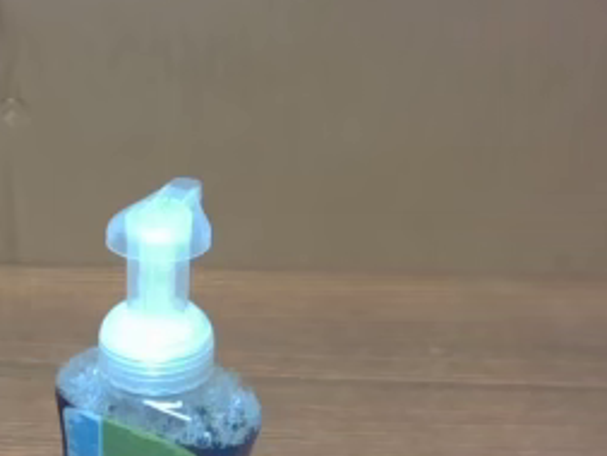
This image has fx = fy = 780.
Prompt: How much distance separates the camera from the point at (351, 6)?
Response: Approximately 22.8 inches.

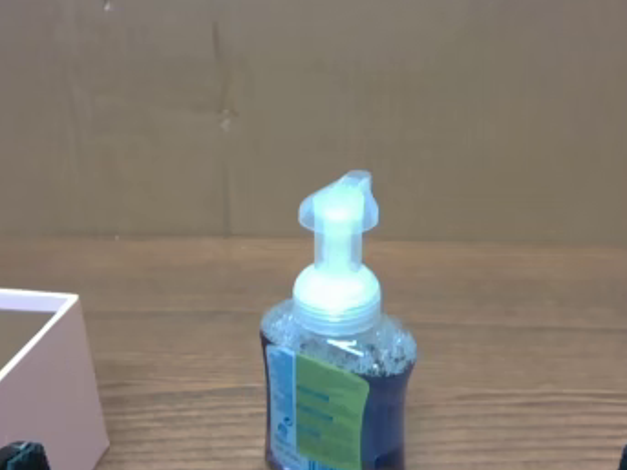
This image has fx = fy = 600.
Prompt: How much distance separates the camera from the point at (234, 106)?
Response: Approximately 23.1 inches.

